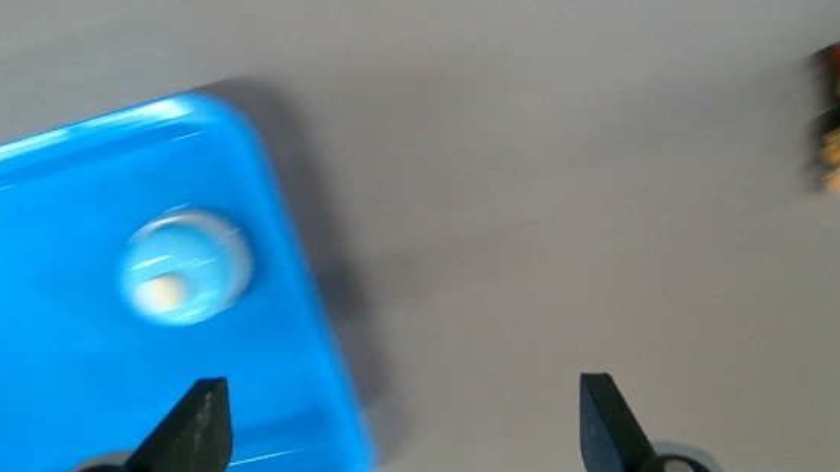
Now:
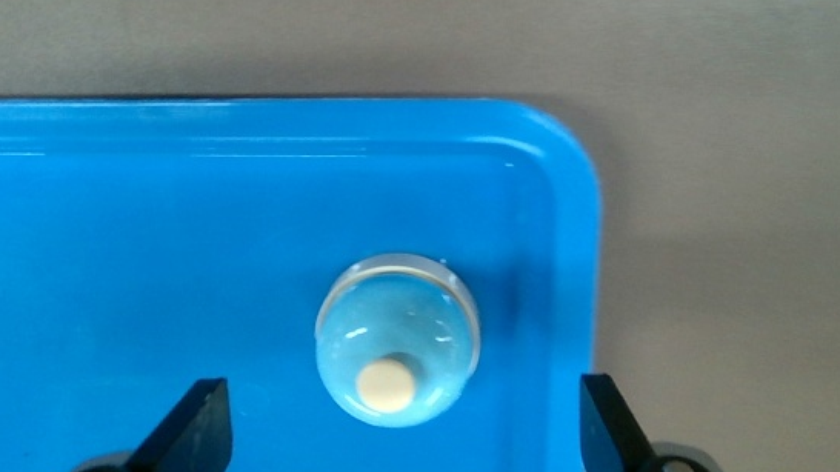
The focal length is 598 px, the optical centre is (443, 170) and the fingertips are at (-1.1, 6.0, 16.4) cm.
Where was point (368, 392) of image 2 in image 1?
[156, 300]
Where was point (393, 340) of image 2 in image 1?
[165, 265]
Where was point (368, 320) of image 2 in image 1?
[150, 257]
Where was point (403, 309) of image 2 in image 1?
[173, 245]
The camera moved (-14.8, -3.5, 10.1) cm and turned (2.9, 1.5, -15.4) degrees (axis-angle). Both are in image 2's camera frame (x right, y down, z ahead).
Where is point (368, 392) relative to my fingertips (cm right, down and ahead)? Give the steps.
Match in image 1: (156, 300)
Lens distortion: small
Corrected for the turn = (156, 300) rotated by (-2.9, -1.5, 15.4) degrees = (105, 248)
Parallax in x = 105 − 368 = -263 px
Pixels from centre = 105 − 443 = -338 px
Depth = (focal length × move right − pixels from centre × move ahead) ÷ parallax = (598 × (-14.8) − (-338) × 10.1) ÷ (-263) = (-8850.4 − (-3413.8)) ÷ (-263) = -5436.6 ÷ (-263) = 20.7 cm
Right of the camera = (x − centre x) × depth ÷ focal length = (368 − 443) × 20.7 ÷ 598 = -2.6 cm
Down from the camera = (y − centre y) × depth ÷ focal length = (392 − 170) × 20.7 ÷ 598 = 7.7 cm
Offset = (right, down, depth) − fingertips = (-2.6, 7.7, 20.7) − (-1.1, 6.0, 16.4) = (-1.5, 1.7, 4.3) cm
Between the fingers? no
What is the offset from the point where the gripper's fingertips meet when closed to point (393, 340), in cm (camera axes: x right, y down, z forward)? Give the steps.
Match in image 1: (165, 265)
Lens distortion: small
Corrected for the turn = (165, 265) rotated by (-2.9, -1.5, 15.4) degrees = (124, 216)
Parallax in x = 124 − 393 = -269 px
Pixels from centre = 124 − 443 = -319 px
Depth = (focal length × move right − pixels from centre × move ahead) ÷ parallax = (598 × (-14.8) − (-319) × 10.1) ÷ (-269) = (-8850.4 − (-3221.9)) ÷ (-269) = -5628.5 ÷ (-269) = 20.9 cm
Right of the camera = (x − centre x) × depth ÷ focal length = (393 − 443) × 20.9 ÷ 598 = -1.7 cm
Down from the camera = (y − centre y) × depth ÷ focal length = (340 − 170) × 20.9 ÷ 598 = 5.9 cm
Offset = (right, down, depth) − fingertips = (-1.7, 5.9, 20.9) − (-1.1, 6.0, 16.4) = (-0.6, -0.1, 4.5) cm
Between the fingers? no
